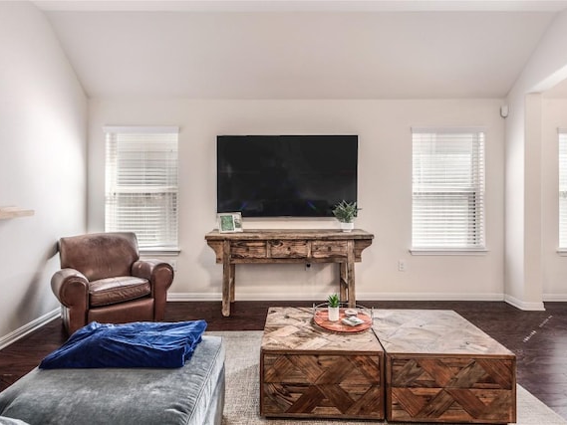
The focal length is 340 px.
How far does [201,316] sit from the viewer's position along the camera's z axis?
353cm

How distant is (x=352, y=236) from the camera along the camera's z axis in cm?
346

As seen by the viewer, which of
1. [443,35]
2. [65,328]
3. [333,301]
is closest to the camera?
[333,301]

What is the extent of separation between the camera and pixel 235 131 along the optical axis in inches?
160

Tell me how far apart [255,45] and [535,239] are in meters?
3.64

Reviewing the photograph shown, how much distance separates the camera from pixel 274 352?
1752 millimetres

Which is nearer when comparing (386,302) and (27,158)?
(27,158)

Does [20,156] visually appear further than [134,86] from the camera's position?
No

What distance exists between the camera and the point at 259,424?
1771 millimetres

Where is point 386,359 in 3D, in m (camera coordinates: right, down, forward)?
(0.52, 0.75, 1.73)

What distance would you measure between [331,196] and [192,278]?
191 cm

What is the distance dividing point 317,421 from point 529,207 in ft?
10.9

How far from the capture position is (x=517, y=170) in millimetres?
3779

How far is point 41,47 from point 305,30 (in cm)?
255

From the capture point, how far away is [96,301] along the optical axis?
9.35 feet

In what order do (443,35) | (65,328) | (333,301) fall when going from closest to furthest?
(333,301), (65,328), (443,35)

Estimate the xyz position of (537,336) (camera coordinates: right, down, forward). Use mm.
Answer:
(2230, 1093, 2969)

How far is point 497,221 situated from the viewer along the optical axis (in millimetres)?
4039

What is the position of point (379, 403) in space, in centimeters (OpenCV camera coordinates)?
(49, 99, 175)

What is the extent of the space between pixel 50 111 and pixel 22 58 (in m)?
0.52

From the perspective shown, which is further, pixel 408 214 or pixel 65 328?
pixel 408 214

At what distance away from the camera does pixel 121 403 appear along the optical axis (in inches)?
46.6

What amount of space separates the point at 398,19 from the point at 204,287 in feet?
11.7
